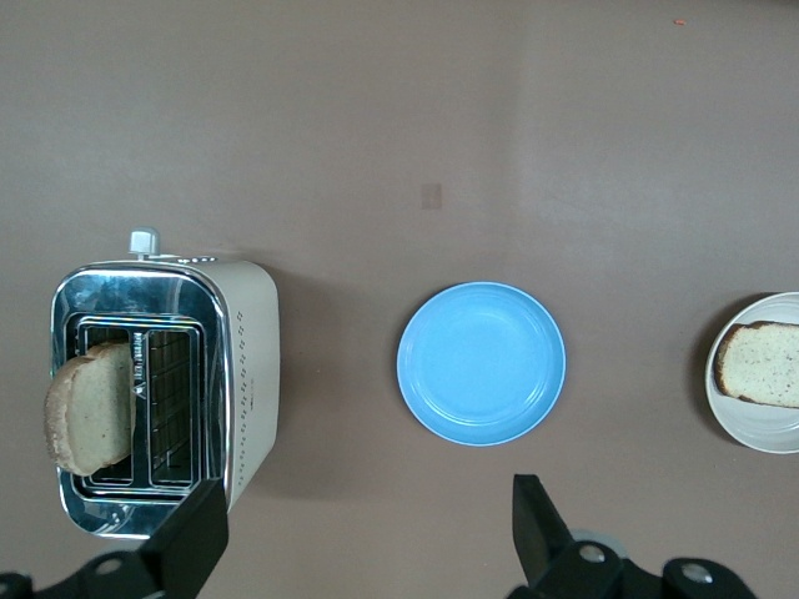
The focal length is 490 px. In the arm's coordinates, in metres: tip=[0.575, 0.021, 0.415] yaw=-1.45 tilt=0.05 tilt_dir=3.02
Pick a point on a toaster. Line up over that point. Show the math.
Toaster: pixel (195, 318)
Going straight down, the gripper lands at: (399, 309)
Gap right in the image ≈ -0.166 m
Gap up in the image ≈ 0.022 m
Image right, in the arm's axes = (cos(yaw), sin(yaw)) = (cos(-1.45), sin(-1.45)) = (0.121, -0.993)
Image up, in the arm's axes = (-sin(yaw), cos(yaw)) = (0.993, 0.121)
Move = gap right × image right + gap up × image up = -0.166 × (0.121, -0.993) + 0.022 × (0.993, 0.121) = (0.002, 0.168) m
Goal = tip + move = (0.575, 0.021) + (0.002, 0.168) = (0.577, 0.189) m
Distance to move = √(0.002² + 0.168²) = 0.168 m
Lined up before moving (within 0.02 m)? 0.168 ≥ 0.02, so no
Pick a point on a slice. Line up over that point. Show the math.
Slice: pixel (88, 404)
Going straight down, the gripper lands at: (399, 309)
Gap right in the image ≈ -0.248 m
Gap up in the image ≈ -0.042 m
Image right, in the arm's axes = (cos(yaw), sin(yaw)) = (cos(-1.45), sin(-1.45)) = (0.121, -0.993)
Image up, in the arm's axes = (-sin(yaw), cos(yaw)) = (0.993, 0.121)
Move = gap right × image right + gap up × image up = -0.248 × (0.121, -0.993) + (-0.042) × (0.993, 0.121) = (-0.072, 0.241) m
Goal = tip + move = (0.575, 0.021) + (-0.072, 0.241) = (0.503, 0.262) m
Distance to move = √((-0.072)² + 0.241²) = 0.252 m
Lined up before moving (within 0.02 m)? 0.252 ≥ 0.02, so no
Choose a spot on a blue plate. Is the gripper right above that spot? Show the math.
Blue plate: pixel (481, 356)
Going straight down, the gripper lands at: (399, 309)
Gap right in the image ≈ 0.098 m
Gap up in the image ≈ -0.058 m
Image right, in the arm's axes = (cos(yaw), sin(yaw)) = (cos(-1.45), sin(-1.45)) = (0.121, -0.993)
Image up, in the arm's axes = (-sin(yaw), cos(yaw)) = (0.993, 0.121)
Move = gap right × image right + gap up × image up = 0.098 × (0.121, -0.993) + (-0.058) × (0.993, 0.121) = (-0.046, -0.104) m
Goal = tip + move = (0.575, 0.021) + (-0.046, -0.104) = (0.529, -0.083) m
Distance to move = √((-0.046)² + (-0.104)²) = 0.114 m
Lined up (within 0.02 m)? 0.114 ≥ 0.02, so no
